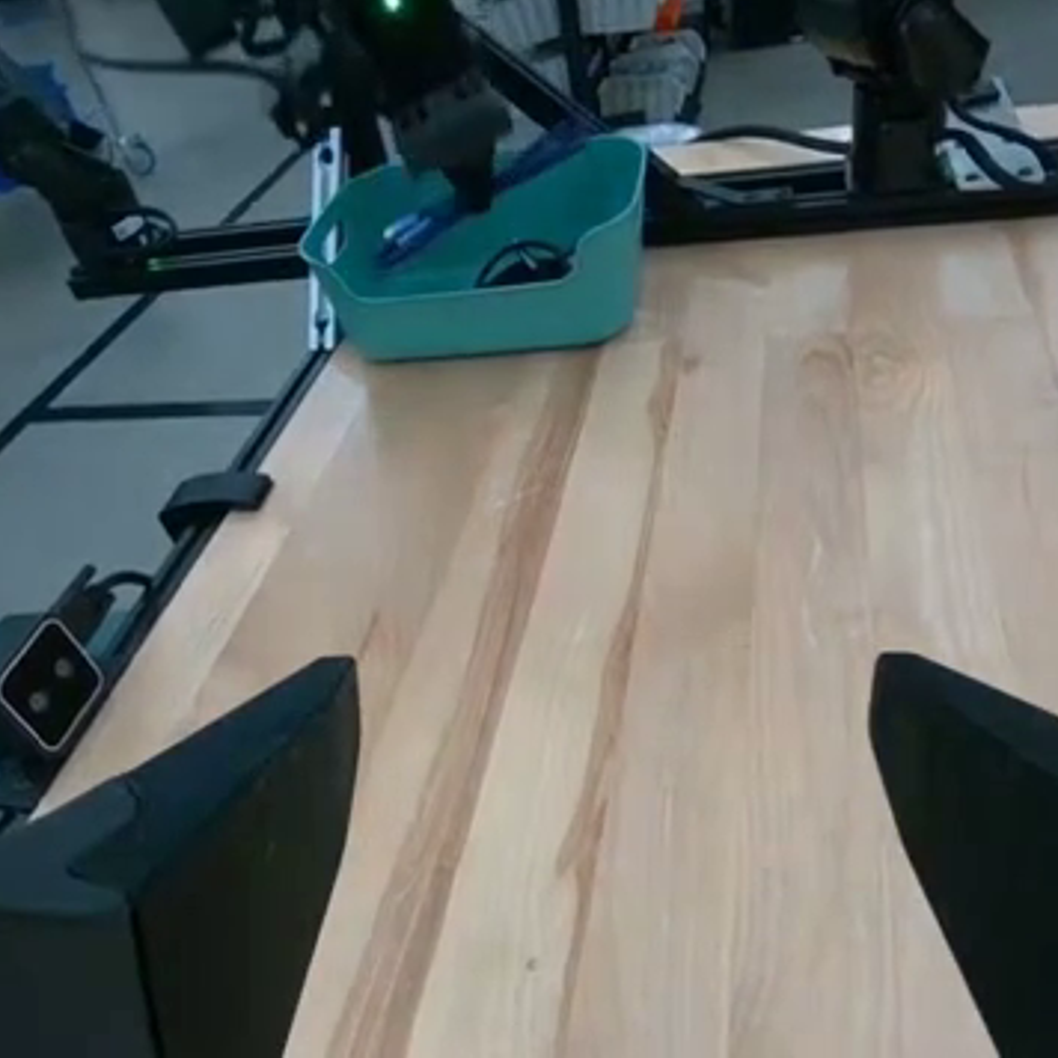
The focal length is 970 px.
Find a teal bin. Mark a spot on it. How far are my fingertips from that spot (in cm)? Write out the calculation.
Where the fingertips would meet: pixel (609, 692), depth: about 10.9 cm
Teal bin: pixel (417, 313), depth: about 55.3 cm
Ahead = object depth - fingertip depth = 55.3 - 10.9 = 44.4 cm
Right of the fingertips: about -6.7 cm
Down from the fingertips: about -14.1 cm
Distance = sqrt(ahead^2 + right^2 + down^2) = sqrt(44.4^2 + (-6.7)^2 + (-14.1)^2) = 47.1 cm
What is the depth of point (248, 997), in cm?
7.5
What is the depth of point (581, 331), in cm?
54.6
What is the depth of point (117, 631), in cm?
44.0
